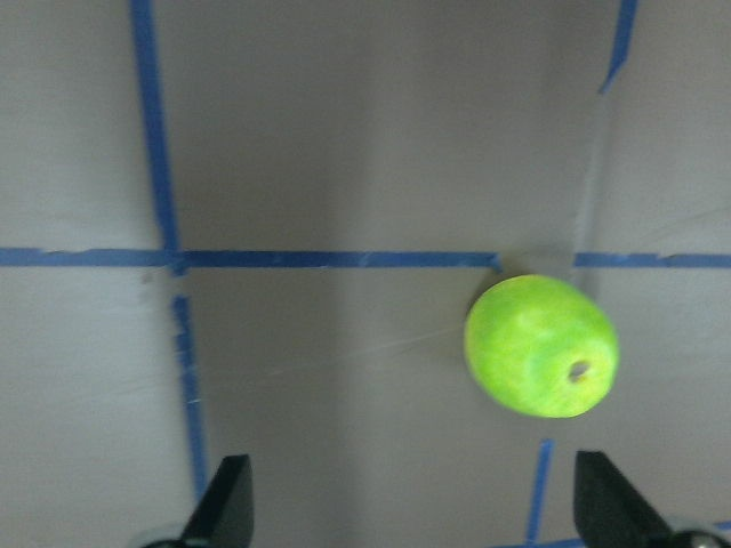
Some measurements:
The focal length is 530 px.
### Estimate the real-world distance between the spot at pixel <205, 232> and the spot at pixel <532, 419>. Roughly is fine.
25 centimetres

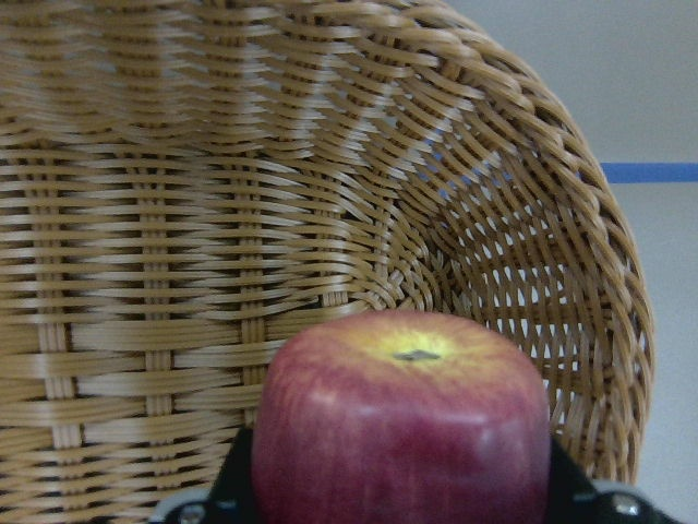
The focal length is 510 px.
### Estimate the real-world distance between the spot at pixel <369, 157> and the spot at pixel <346, 442>. Roughly is fine.
11 centimetres

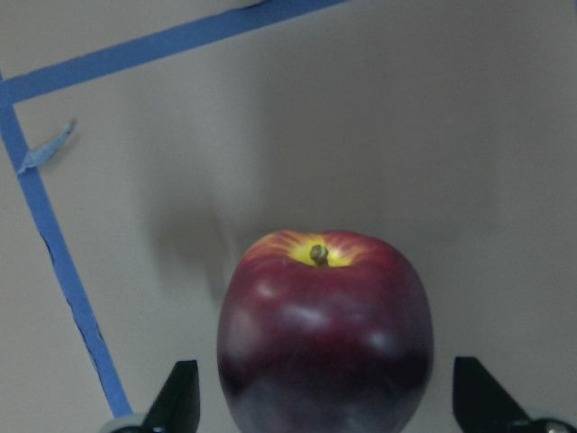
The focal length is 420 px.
### Estimate the real-world distance between the spot at pixel <521, 21> and the spot at pixel <450, 304>. Roughly is fine.
12 centimetres

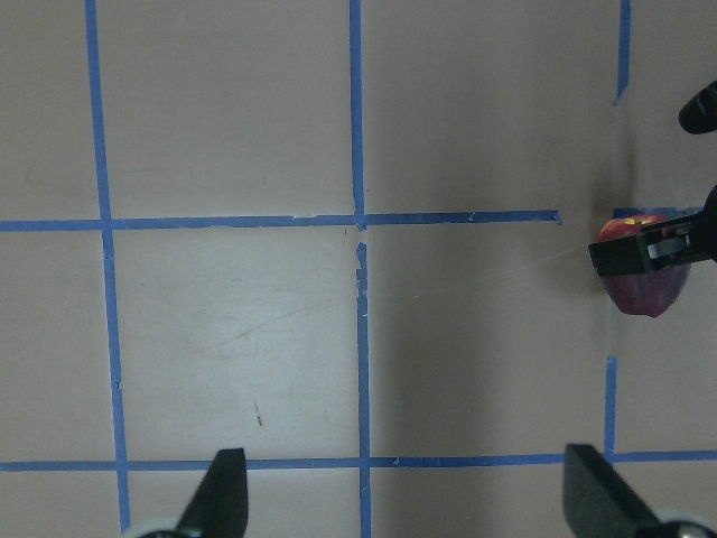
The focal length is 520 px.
### Estimate the real-world distance between the spot at pixel <210, 379> and the spot at pixel <106, 471>. Roughly is fine.
14 centimetres

